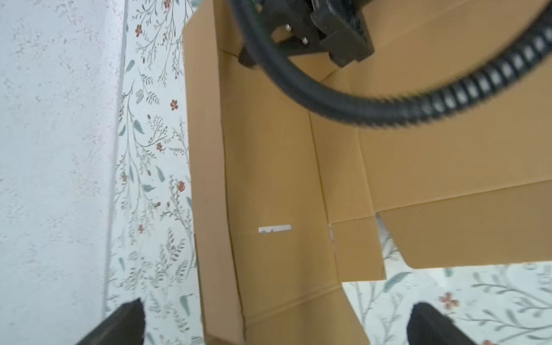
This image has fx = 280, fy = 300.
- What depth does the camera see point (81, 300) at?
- Roughly 22.0 in from the viewpoint.
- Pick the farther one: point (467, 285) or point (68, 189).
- Point (68, 189) lies farther out.
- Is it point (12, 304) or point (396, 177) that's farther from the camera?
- Point (12, 304) is more distant.
